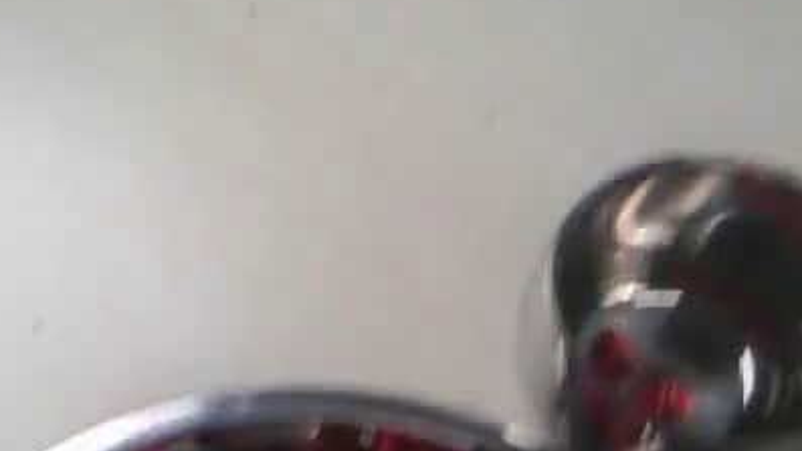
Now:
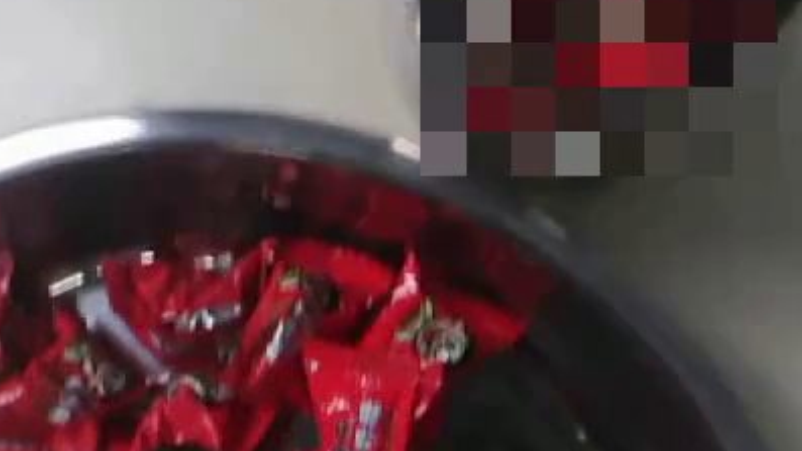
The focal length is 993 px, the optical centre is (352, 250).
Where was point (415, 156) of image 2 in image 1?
[514, 430]
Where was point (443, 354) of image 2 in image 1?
out of view
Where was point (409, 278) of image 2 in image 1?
out of view
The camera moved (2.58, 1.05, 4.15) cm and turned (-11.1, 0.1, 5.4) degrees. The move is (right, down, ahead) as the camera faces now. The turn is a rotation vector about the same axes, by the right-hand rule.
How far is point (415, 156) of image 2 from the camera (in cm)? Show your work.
Same point in image 1: (514, 430)
Lens distortion: small
With the camera's turn undone = (514, 430) rotated by (11.1, -0.1, -5.4) degrees = (517, 220)
Disparity in x = 517 - 415 = 102 px
Pixels from centre = 517 - 352 = 165 px
Depth = (focal length * move right - pixels from centre * move ahead) / disparity = (993 * 2.58 - 165 * 4.15) / 102 = (2561.94 - 684.75) / 102 = 1877.19 / 102 = 18.4 cm
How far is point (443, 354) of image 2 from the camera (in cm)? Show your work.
Same point in image 1: out of view, so can't triangulate
Depth by eye ≈ 20.0 cm
